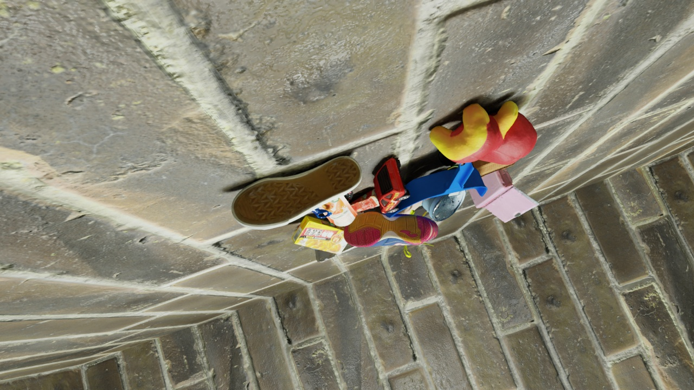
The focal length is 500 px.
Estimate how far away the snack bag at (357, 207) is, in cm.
123.2
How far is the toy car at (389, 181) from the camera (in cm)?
106.1
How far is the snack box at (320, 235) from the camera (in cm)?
128.0
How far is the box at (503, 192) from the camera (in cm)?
143.5
